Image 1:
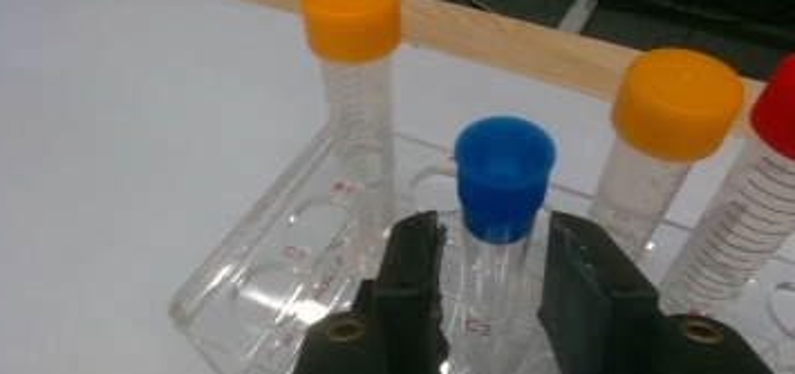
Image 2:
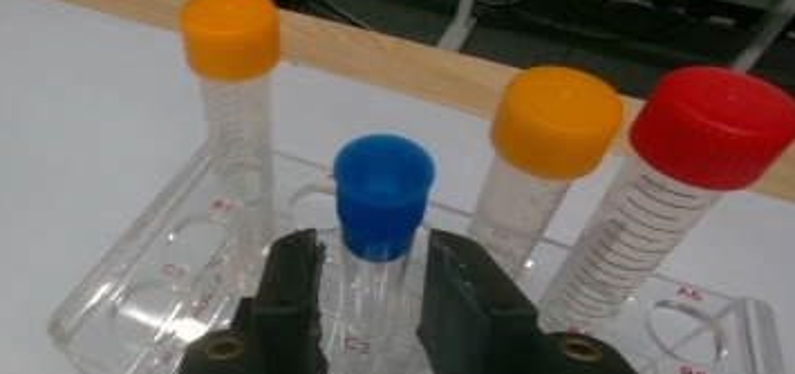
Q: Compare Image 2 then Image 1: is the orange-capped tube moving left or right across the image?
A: right
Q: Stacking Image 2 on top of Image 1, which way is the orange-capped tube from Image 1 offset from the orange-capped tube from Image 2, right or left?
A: right
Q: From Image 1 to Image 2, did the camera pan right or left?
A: right
